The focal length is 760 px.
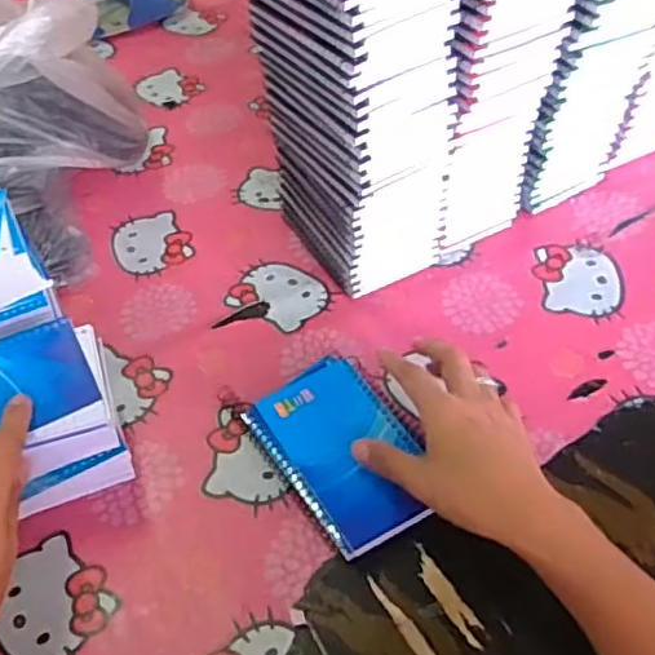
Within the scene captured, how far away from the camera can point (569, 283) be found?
0.691 meters

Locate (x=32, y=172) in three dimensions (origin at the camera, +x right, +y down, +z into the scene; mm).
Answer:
(-269, -141, 654)

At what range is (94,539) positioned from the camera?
53.0 cm

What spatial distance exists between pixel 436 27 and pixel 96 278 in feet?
1.220

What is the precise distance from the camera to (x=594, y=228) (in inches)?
29.04

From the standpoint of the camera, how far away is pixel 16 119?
0.628 metres

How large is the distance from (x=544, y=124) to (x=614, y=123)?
9.8 cm

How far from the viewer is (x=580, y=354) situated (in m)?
0.643

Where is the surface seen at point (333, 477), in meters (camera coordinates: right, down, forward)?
(0.002, 0.102, 0.542)

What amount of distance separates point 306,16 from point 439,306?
0.278 m

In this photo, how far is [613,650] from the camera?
0.449 meters

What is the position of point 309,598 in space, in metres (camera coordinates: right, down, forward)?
(-0.014, 0.172, 0.508)

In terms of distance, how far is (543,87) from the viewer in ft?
2.035

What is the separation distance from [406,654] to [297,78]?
39.9cm

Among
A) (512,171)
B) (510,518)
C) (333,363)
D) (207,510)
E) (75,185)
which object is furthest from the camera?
(75,185)

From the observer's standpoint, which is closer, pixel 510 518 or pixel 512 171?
pixel 510 518

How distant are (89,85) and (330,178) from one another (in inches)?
9.31

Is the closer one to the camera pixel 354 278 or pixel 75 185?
pixel 354 278

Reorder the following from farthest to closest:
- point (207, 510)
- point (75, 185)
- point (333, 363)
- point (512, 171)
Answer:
point (75, 185), point (512, 171), point (333, 363), point (207, 510)

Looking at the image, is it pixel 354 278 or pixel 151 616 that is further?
pixel 354 278

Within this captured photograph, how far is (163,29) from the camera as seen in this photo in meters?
1.007

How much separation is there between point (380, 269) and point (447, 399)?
0.184 m

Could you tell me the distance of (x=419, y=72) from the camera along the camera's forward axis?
537 mm
